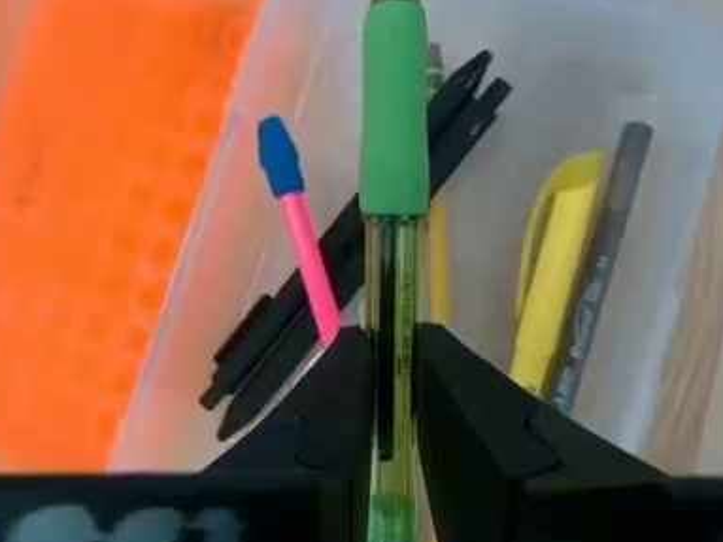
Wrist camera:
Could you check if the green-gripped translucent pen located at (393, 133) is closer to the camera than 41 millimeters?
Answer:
no
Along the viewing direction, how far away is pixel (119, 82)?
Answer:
233 millimeters
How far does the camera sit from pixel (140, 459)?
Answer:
189 millimeters
